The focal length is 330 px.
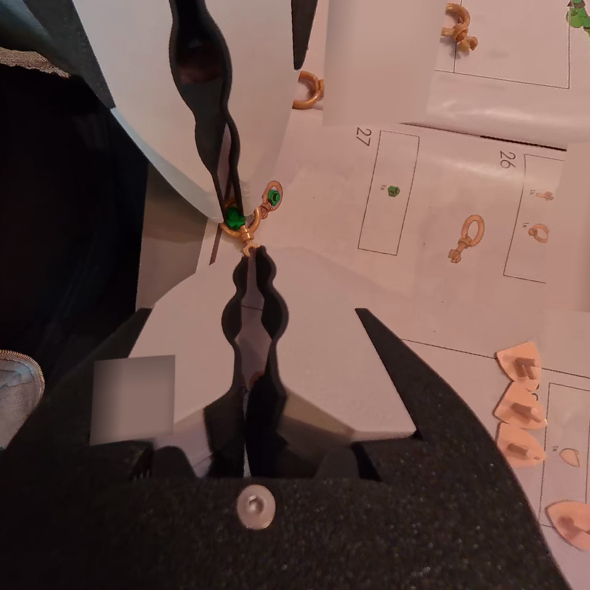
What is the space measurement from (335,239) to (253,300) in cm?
4.6

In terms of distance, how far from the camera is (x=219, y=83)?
153mm

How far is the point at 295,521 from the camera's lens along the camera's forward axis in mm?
50

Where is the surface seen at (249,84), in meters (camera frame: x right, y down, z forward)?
(-0.016, -0.069, 0.104)

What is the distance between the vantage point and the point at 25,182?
18.6 cm

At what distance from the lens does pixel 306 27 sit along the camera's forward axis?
3.92 inches

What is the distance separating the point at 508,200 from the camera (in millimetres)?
156

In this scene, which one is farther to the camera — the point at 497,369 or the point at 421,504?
the point at 497,369

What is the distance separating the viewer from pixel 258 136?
113mm

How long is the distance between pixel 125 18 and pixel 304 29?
53 mm

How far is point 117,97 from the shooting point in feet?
0.313

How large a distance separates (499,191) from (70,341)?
28.9 cm

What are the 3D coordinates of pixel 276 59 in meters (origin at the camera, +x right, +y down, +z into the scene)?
(-0.007, -0.076, 0.102)

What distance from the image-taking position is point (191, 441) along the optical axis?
0.217 ft

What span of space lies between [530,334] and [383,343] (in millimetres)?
101

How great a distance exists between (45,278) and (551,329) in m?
0.285

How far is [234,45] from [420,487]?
4.83 inches

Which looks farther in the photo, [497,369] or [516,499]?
[497,369]

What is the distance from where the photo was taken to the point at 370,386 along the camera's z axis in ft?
0.248

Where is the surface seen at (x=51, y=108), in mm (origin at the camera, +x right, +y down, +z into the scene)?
(-178, -136, 214)
